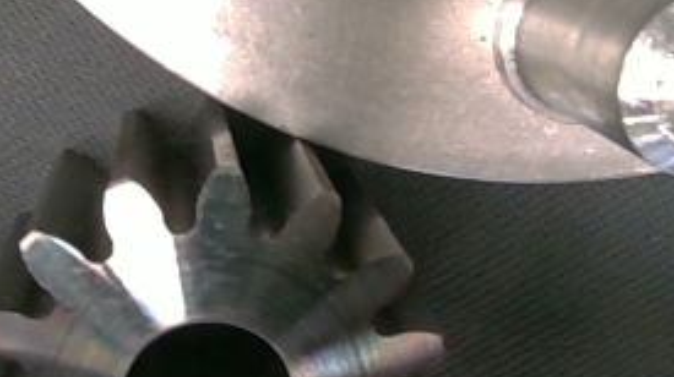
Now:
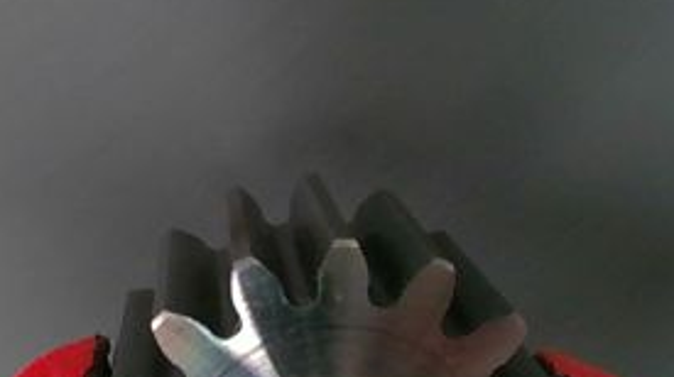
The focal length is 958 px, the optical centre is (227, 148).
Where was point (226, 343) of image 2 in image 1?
moved
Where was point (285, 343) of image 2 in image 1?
moved
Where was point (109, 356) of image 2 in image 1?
on the gripper
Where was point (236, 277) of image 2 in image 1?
on the gripper
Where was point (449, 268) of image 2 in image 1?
on the gripper
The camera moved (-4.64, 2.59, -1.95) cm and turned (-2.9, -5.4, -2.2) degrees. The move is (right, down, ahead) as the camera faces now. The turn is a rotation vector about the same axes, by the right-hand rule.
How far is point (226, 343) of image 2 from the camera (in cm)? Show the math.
Same point in image 1: it moved, so can't triangulate
Estimated depth ~ 8.2 cm
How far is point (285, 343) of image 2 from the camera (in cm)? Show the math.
Same point in image 1: it moved, so can't triangulate
Estimated depth ~ 8.2 cm
